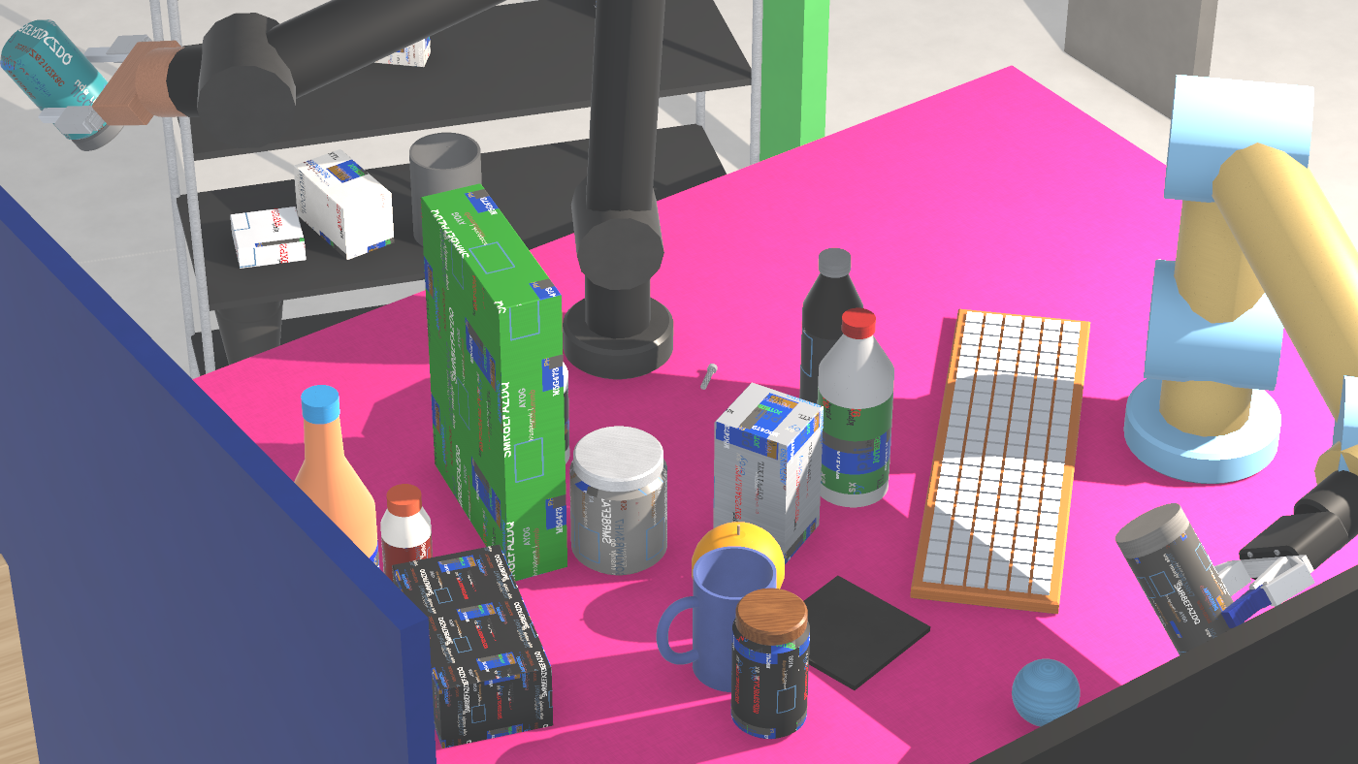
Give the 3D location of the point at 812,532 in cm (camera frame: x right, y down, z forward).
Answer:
(12.0, 13.6, 288.4)

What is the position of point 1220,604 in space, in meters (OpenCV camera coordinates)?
(0.417, 0.171, 2.460)

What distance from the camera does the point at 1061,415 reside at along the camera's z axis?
3.00 m

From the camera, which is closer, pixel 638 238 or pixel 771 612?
pixel 771 612

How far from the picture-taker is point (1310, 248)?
2.67 metres

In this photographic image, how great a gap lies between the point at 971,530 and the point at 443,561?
48.0 centimetres

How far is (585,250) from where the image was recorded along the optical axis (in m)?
2.99

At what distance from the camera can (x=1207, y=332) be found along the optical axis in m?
2.87

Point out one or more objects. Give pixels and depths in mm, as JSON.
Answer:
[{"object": "jar", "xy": [618, 500], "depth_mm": 2779}]

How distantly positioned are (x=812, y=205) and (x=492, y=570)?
74.1 centimetres

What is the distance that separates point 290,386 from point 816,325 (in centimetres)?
51.7

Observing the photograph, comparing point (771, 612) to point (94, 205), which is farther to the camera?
point (94, 205)

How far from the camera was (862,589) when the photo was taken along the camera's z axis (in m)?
2.81

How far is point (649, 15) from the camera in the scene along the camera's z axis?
9.398ft

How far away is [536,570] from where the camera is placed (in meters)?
2.83

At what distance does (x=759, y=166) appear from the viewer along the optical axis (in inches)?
133.10

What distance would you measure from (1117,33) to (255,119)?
237.6 centimetres

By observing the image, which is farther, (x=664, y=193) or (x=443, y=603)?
(x=664, y=193)
